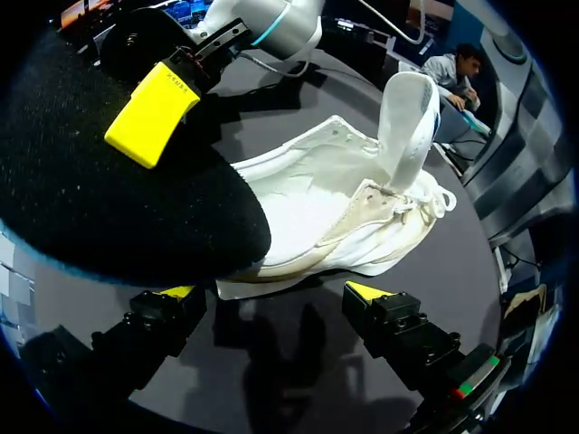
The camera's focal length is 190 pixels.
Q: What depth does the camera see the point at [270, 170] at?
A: 13.7 cm
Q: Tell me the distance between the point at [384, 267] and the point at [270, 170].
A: 14.4 cm
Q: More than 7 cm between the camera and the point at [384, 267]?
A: yes
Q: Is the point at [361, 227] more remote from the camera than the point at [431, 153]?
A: no
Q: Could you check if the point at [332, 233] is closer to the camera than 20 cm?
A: yes
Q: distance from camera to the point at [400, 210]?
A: 11.5 cm
